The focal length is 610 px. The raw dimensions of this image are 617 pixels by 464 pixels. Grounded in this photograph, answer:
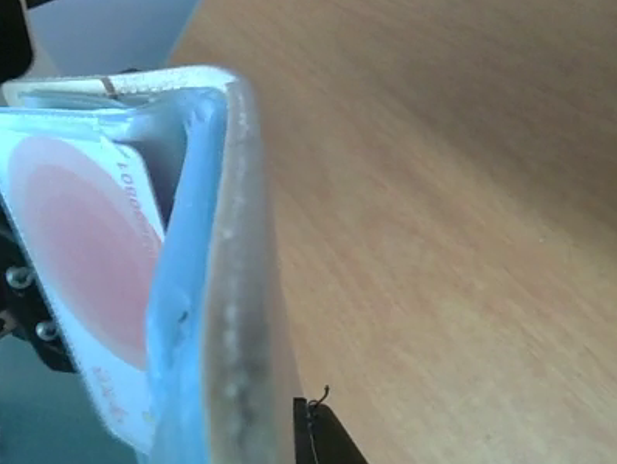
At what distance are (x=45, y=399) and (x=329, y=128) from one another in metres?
0.444

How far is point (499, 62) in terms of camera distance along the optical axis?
0.341 m

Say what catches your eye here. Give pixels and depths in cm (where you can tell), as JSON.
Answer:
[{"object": "credit card", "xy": [82, 249], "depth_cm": 12.1}, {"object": "cream cover", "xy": [242, 363]}]

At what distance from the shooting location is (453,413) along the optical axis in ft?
1.022

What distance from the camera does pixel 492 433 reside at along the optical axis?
295 mm

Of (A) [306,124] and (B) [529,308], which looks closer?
(B) [529,308]

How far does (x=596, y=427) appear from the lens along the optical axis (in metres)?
0.265

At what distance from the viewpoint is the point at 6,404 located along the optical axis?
710mm

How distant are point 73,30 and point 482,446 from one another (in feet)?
1.902

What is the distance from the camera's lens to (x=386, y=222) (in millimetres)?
371

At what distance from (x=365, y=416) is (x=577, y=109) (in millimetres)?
195

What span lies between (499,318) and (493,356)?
1.8 cm

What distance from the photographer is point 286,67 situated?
481 millimetres

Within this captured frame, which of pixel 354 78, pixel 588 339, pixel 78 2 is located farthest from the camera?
pixel 78 2

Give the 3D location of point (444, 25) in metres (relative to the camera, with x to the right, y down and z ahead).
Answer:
(0.082, -0.126, 0.376)

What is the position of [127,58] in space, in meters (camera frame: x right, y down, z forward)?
(-0.210, -0.202, 0.688)

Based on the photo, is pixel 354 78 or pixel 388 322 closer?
pixel 388 322

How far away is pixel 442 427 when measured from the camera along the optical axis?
31.4cm
